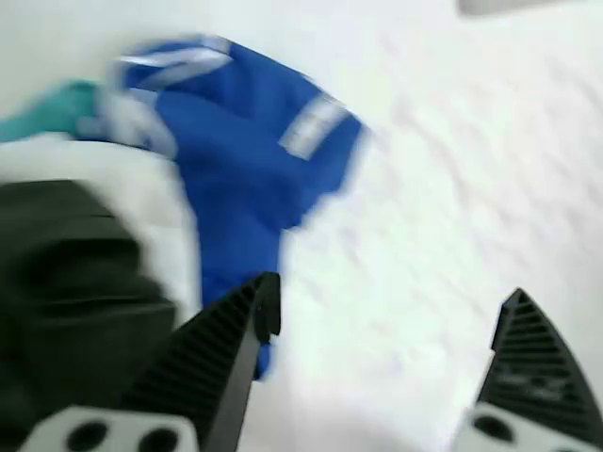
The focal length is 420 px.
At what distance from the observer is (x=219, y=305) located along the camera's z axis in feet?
0.371

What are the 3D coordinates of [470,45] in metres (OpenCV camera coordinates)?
(0.087, -0.092, 0.218)

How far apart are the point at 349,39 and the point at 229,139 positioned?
0.088m

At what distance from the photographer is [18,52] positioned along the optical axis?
24.0cm

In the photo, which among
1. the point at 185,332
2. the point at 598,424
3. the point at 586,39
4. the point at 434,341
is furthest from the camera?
the point at 434,341

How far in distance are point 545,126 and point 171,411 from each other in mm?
226

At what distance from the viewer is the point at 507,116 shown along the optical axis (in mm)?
224

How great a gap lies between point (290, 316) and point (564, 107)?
0.618 ft

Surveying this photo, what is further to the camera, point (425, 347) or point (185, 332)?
point (425, 347)

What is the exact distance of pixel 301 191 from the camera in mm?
214

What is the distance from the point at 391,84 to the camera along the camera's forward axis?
22.5 cm

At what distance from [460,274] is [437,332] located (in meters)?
0.038

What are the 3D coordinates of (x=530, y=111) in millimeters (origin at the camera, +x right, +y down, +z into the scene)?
(120, -60, 222)

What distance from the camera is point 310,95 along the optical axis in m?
0.215

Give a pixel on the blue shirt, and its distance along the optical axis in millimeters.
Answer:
[245,160], 192 millimeters

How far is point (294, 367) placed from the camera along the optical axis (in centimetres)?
26.8

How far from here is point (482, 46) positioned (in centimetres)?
21.8

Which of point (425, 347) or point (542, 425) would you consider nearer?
point (542, 425)
